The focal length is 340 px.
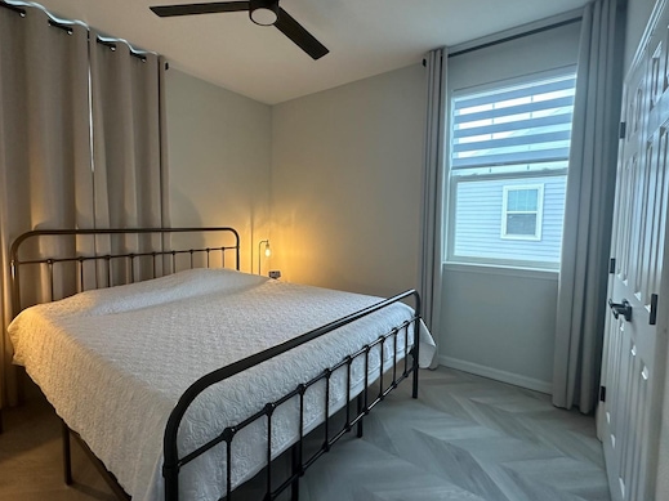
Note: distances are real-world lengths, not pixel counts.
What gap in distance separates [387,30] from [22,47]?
2.52 meters

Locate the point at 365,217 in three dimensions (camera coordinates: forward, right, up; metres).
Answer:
(3.52, 0.30, 0.35)

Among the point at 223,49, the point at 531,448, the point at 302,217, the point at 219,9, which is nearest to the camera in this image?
the point at 219,9

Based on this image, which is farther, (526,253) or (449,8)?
(526,253)

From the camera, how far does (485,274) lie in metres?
2.98

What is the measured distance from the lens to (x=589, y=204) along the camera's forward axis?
2.41 meters

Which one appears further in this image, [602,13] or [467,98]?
[467,98]

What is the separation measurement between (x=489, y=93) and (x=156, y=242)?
10.1ft

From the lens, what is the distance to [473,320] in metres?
3.05

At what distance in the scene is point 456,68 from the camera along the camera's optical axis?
2.97 meters

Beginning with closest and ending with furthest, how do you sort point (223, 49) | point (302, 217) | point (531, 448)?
point (531, 448), point (223, 49), point (302, 217)

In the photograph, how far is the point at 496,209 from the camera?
2.96m

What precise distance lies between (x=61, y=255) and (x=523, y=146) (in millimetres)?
3565

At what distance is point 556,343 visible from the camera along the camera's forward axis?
261 centimetres

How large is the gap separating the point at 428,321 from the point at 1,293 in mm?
3159

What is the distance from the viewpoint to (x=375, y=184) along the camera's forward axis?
135 inches

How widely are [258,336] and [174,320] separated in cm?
59

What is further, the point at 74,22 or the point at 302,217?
the point at 302,217

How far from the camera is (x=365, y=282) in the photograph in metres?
3.58

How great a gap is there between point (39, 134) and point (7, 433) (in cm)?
190

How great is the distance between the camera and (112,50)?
8.22ft

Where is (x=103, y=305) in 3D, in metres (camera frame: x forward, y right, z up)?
(2.04, -1.46, -0.35)

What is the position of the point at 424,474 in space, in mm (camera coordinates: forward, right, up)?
(1861, 462, -1175)
